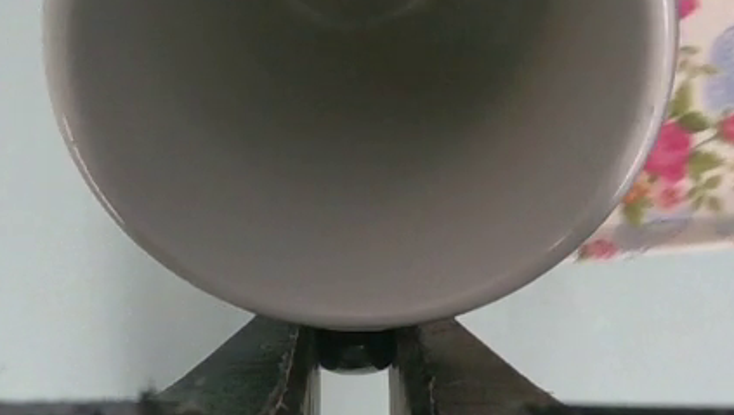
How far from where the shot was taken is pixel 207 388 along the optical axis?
0.084 metres

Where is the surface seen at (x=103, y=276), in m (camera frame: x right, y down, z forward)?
(-0.112, 0.029, 0.317)

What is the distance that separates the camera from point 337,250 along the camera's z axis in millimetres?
102

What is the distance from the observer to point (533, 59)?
0.350 ft

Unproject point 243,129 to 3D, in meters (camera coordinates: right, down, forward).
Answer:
(-0.019, -0.012, 0.114)

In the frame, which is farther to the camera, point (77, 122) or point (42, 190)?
point (42, 190)

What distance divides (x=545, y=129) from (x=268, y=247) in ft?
0.134

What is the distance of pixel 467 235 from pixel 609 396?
228 millimetres

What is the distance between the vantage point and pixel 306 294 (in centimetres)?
9.7

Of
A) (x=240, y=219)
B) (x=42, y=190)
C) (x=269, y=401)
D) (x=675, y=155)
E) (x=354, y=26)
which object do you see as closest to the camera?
(x=269, y=401)

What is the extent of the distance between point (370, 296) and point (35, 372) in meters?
0.274

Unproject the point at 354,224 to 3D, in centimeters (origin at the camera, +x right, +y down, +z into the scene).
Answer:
(-0.2, 0.2, 10.6)

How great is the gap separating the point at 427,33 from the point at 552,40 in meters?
0.028

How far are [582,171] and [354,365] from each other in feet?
0.147

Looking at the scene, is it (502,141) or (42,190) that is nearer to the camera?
(502,141)

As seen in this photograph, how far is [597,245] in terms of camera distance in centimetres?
29.2

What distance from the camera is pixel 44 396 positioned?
1.060 ft

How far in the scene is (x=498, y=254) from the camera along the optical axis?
0.315 feet

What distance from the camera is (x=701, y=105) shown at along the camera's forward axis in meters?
0.284

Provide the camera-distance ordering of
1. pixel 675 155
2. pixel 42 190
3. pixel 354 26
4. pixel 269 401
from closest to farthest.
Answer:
pixel 269 401 < pixel 354 26 < pixel 675 155 < pixel 42 190

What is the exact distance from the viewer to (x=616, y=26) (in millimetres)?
91

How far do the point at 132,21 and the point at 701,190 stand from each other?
9.75 inches

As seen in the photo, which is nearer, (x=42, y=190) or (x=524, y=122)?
(x=524, y=122)
